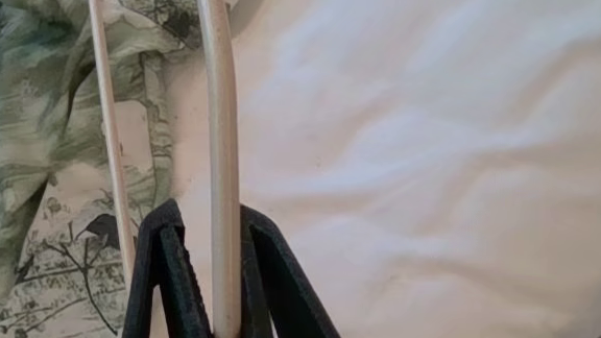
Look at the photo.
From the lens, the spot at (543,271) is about 34.2 cm away.
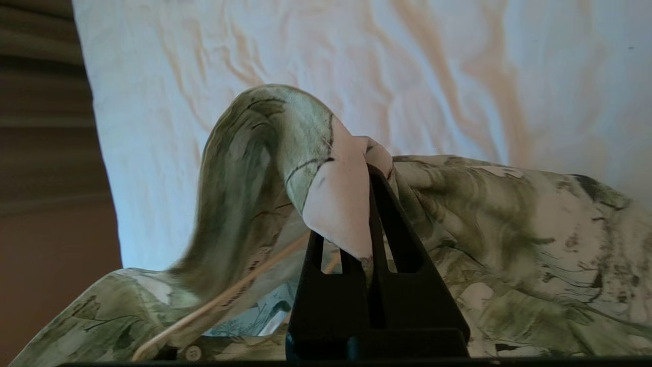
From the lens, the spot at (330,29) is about 39.6 cm away.
